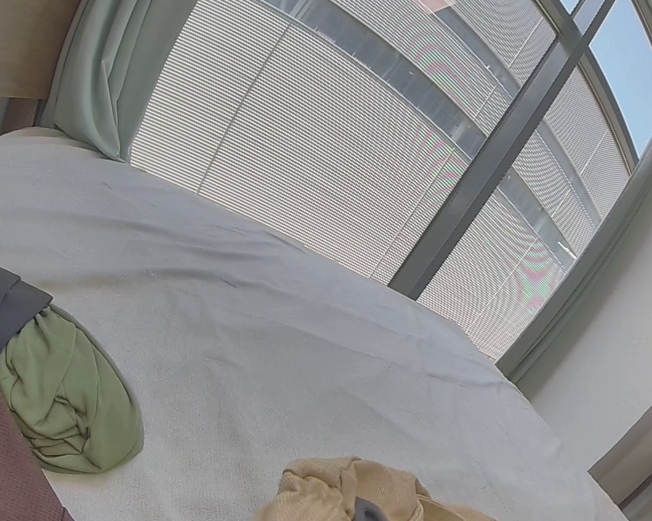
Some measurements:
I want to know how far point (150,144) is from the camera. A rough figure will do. 103 cm
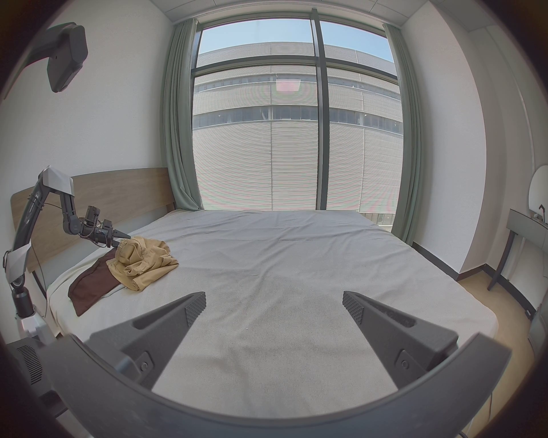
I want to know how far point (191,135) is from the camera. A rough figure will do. 128 cm
